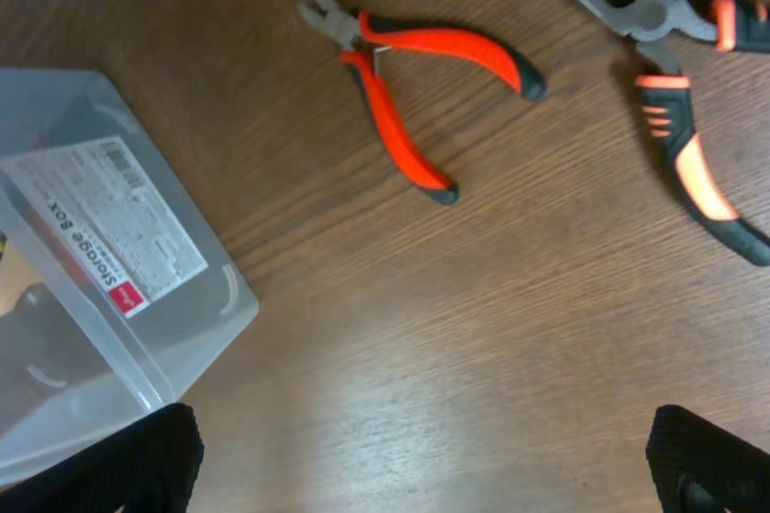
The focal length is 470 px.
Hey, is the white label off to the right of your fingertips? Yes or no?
no

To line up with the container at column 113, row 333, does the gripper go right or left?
left

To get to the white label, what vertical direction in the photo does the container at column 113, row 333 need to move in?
up

